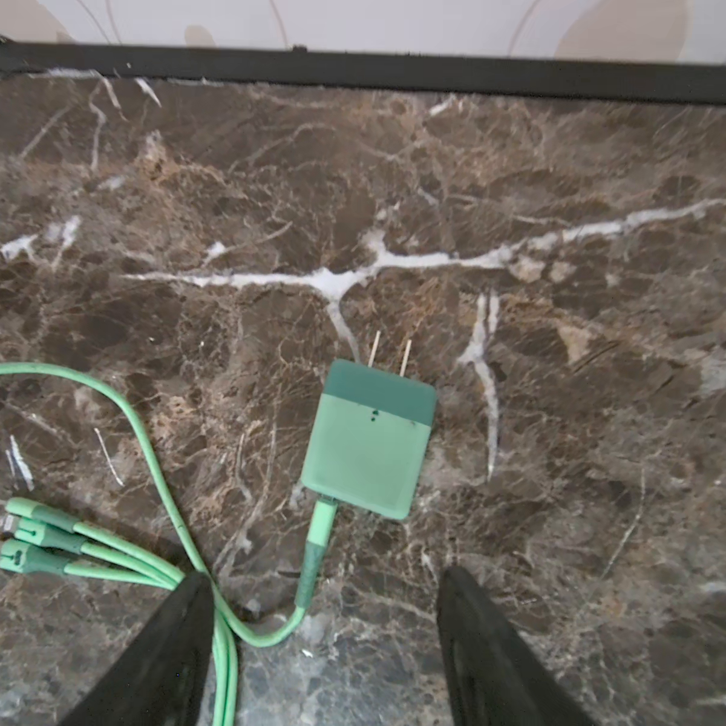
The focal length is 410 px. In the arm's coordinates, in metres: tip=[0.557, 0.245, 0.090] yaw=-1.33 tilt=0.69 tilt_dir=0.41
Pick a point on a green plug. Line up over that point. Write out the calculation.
Green plug: at (365, 440)
Spot straight below the gripper: (346, 532)
Gap right in the picture ≈ 0.009 m
Gap up in the picture ≈ 0.033 m
Picture right, in the arm's axes = (cos(yaw), sin(yaw)) = (cos(-1.33), sin(-1.33)) = (0.238, -0.971)
Picture up, in the arm's axes = (-sin(yaw), cos(yaw)) = (0.971, 0.238)
Move = gap right · picture right + gap up · picture up = 0.009 · (0.238, -0.971) + 0.033 · (0.971, 0.238) = (0.034, -0.001) m
New position = tip + move = (0.557, 0.245) + (0.034, -0.001) = (0.591, 0.244) m
Distance to move = √(0.034² + (-0.001)²) = 0.034 m
Lined up before the move (within 0.02 m)? 0.034 ≥ 0.02, so no
